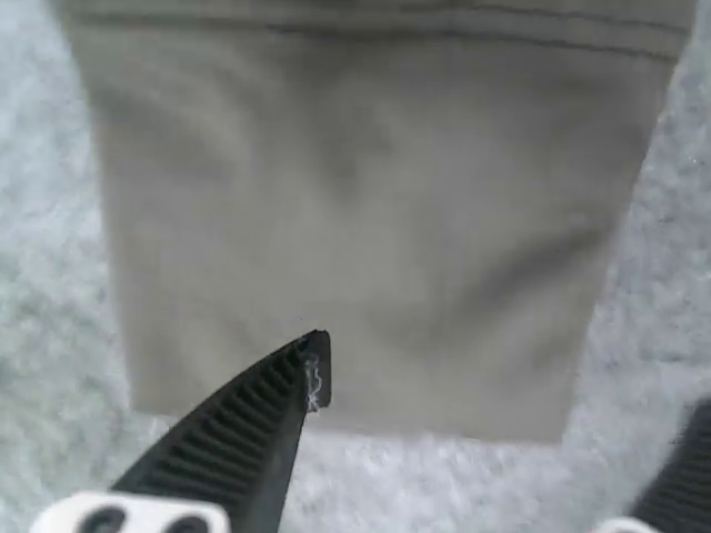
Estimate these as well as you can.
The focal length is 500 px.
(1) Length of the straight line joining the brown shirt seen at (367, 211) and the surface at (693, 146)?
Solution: Roughly 10.8 centimeters
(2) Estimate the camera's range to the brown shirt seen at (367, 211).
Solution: Roughly 17.3 centimeters
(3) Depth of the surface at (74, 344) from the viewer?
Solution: Roughly 19.8 centimeters
